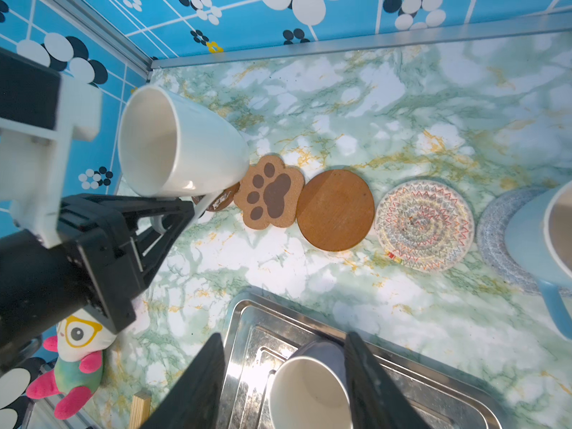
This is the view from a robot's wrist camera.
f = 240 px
tool tip to the paw-print coaster located at (270, 191), distance please
Report lengths in cm. Format: JSON
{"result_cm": 30.4}

